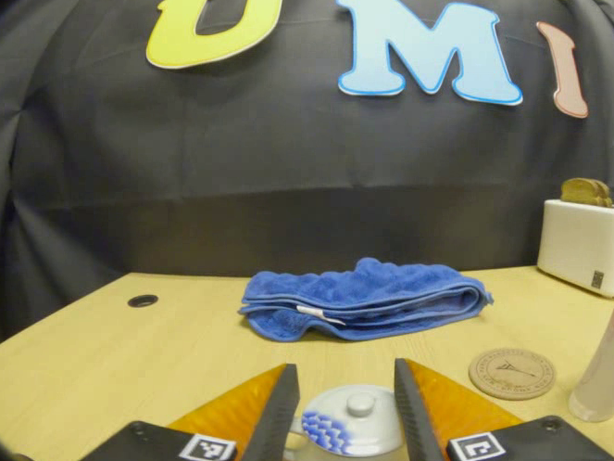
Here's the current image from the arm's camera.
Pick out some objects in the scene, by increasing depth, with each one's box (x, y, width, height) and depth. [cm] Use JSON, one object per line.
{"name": "round cork coaster", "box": [469, 348, 86, 52], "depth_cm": 23.6}
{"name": "blue towel", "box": [239, 258, 254, 83], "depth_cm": 37.4}

